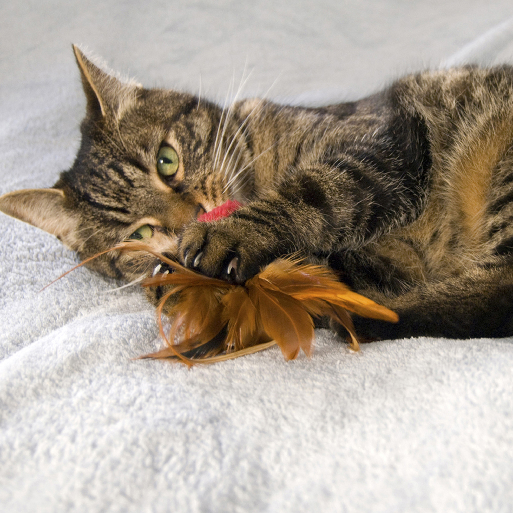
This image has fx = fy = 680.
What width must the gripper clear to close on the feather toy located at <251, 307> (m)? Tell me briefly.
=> Best guess: 0.078 m.
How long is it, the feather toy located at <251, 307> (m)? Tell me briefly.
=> It measures roughly 0.174 m.
